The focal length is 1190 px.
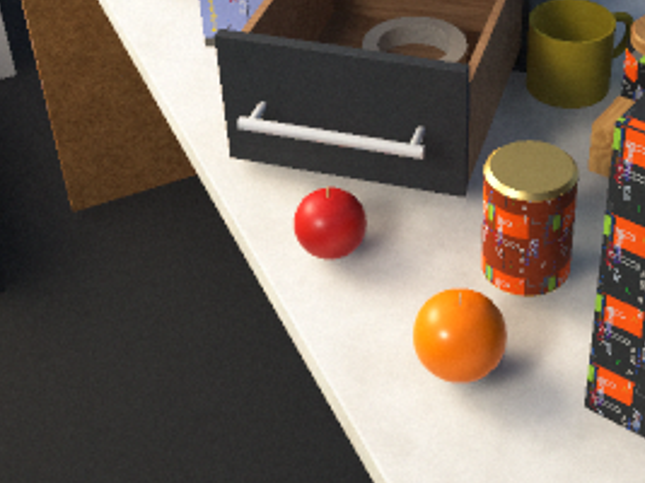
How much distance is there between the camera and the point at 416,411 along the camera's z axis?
89.4cm

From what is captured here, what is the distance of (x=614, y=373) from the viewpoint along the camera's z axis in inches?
33.08

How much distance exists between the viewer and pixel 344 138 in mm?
1012

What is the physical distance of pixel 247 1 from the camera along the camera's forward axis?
1244mm
